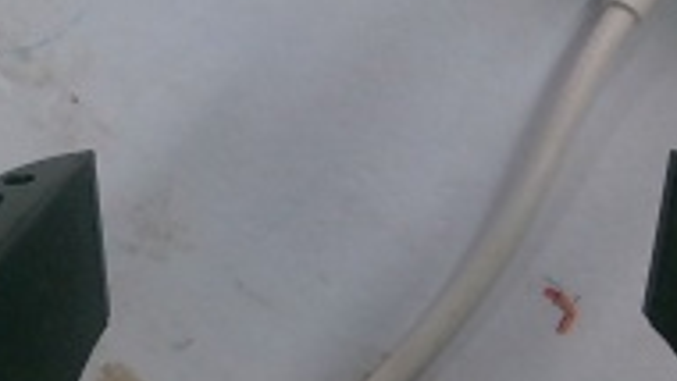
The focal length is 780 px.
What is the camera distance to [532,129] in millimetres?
197

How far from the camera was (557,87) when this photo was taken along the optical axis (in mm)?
197

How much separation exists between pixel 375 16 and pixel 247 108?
0.138 feet

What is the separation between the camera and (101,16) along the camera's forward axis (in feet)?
0.715

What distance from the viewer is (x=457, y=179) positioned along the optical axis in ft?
0.646

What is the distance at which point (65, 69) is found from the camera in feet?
0.710

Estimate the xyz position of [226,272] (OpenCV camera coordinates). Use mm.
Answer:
(-29, 21, 201)

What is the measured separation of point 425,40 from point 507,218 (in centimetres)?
5.1

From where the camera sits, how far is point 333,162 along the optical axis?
20.2 cm

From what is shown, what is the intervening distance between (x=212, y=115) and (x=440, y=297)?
7.7cm

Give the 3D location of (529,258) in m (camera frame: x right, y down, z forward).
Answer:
(0.047, 0.017, 0.192)

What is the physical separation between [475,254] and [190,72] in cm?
9.1

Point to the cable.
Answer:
(482, 283)

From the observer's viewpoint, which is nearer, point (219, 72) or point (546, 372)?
point (546, 372)

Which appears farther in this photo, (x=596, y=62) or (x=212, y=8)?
(x=212, y=8)

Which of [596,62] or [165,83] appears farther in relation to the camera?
[165,83]

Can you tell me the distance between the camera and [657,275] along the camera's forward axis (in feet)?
0.397

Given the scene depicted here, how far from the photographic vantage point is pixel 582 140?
0.639 feet
